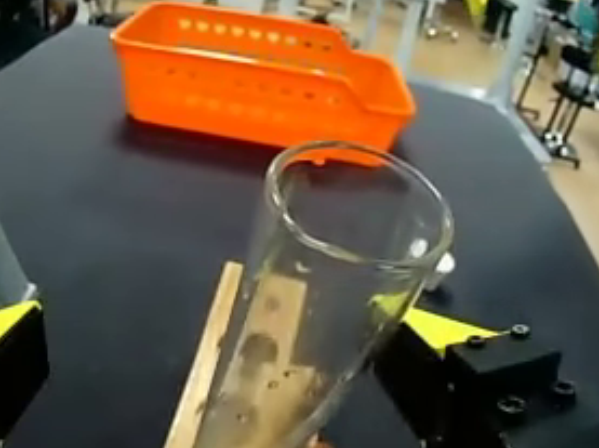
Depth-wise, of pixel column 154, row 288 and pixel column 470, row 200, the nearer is pixel column 154, row 288.
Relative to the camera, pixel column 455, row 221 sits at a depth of 0.42 metres.
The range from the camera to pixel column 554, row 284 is 0.37 metres.
